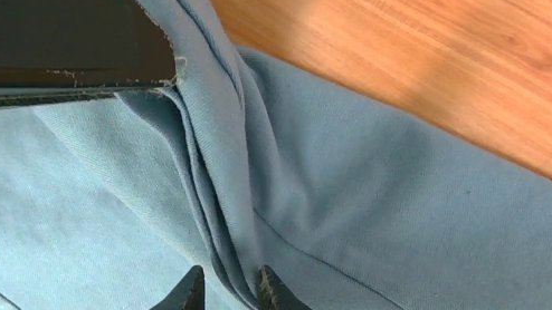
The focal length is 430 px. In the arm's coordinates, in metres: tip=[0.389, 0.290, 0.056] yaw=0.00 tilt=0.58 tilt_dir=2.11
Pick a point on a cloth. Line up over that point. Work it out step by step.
Cloth: pixel (39, 225)
Going straight down, the gripper lands at: (237, 269)
Error right in the image ≈ -0.110 m
Error up in the image ≈ -0.007 m (measured parallel to the ground, though from here the point appears above the landing spot)
Image right, in the arm's axes = (cos(yaw), sin(yaw)) = (cos(0.00), sin(0.00)) = (1.000, 0.000)
Image up, in the arm's axes = (-sin(yaw), cos(yaw)) = (0.000, 1.000)
Move = error right * image right + error up * image up = -0.110 * (1.000, 0.000) + (-0.007) * (0.000, 1.000) = (-0.110, -0.007) m
Target = tip + move = (0.389, 0.290) + (-0.110, -0.007) = (0.279, 0.283) m
Distance to move = sqrt((-0.110)^2 + (-0.007)^2) = 0.110 m
Lined up before the move (within 0.02 m)? 0.110 >= 0.02, so no
